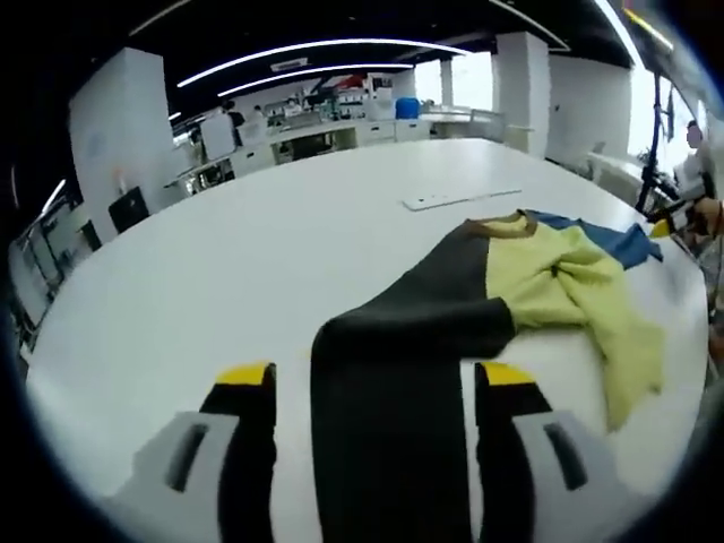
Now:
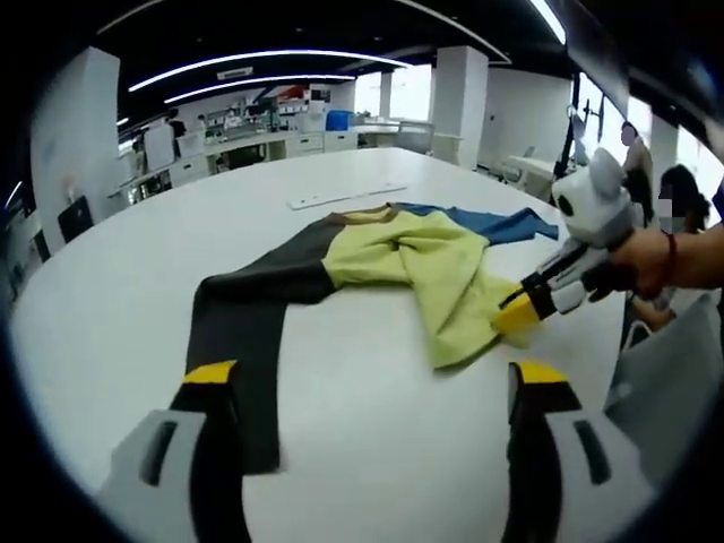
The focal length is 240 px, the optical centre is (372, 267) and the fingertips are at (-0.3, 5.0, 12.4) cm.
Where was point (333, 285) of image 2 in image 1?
[514, 332]
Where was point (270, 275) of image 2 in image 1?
[446, 319]
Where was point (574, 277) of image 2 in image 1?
out of view
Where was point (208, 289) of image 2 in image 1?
[340, 336]
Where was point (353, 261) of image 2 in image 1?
[529, 297]
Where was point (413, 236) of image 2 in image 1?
[571, 262]
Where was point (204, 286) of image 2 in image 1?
[331, 332]
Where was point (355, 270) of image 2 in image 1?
[540, 312]
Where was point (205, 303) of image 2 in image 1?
[334, 357]
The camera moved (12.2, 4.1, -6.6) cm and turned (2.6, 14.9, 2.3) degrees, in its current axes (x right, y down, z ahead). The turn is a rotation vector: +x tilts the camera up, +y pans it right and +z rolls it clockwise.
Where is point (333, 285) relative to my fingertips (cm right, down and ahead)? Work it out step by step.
Same point in image 1: (514, 332)
Lens distortion: too large to triangulate
Estimated depth: about 26.6 cm
Right of the camera: about -4.5 cm
Down from the camera: about 2.0 cm
Offset = (right, down, depth) - fingertips = (-4.5, 2.0, 26.6) - (-0.3, 5.0, 12.4) = (-4.2, -3.0, 14.2) cm
If I closed now, would that point be between the fingertips? no
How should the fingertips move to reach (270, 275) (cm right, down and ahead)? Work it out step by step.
Same point in image 1: (446, 319)
Lens distortion: too large to triangulate
Estimated depth: about 24.8 cm
Right of the camera: about -11.3 cm
Down from the camera: about 0.9 cm
Offset = (right, down, depth) - fingertips = (-11.3, 0.9, 24.8) - (-0.3, 5.0, 12.4) = (-11.0, -4.1, 12.4) cm
If I closed now, would that point be between the fingertips? no
